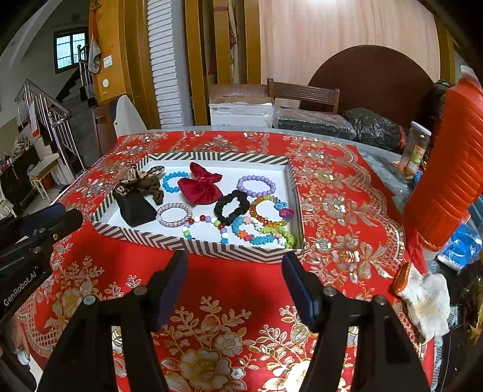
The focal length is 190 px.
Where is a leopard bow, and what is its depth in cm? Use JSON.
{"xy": [142, 181], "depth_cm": 29.4}
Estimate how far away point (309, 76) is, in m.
0.848
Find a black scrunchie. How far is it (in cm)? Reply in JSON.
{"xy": [231, 207], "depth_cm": 30.5}
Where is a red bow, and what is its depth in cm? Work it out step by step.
Location: (199, 187)
Edge pixels: (182, 178), (222, 196)
Size in pixels = √((222 - 182)² + (196 - 178)²) = 44 px
Physical size ≈ 7.3 cm
Depth = focal length × physical size / size in pixels = 190 × 7.3 / 44 = 31.5 cm
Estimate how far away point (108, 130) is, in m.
1.033
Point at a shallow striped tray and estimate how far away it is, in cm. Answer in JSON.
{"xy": [193, 244], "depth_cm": 21.8}
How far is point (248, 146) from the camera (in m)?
0.486
